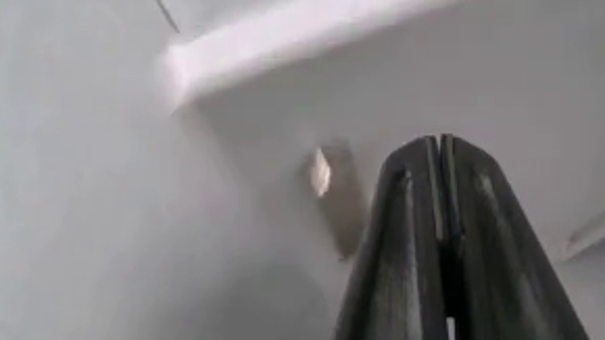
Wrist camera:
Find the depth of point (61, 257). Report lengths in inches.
38.8 in
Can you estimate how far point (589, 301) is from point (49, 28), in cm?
89.3 cm
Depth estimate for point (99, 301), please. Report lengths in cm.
96.2 cm
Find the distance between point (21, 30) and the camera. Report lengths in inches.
43.6 in
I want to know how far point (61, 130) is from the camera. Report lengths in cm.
104.4 cm
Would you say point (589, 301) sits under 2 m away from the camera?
Yep
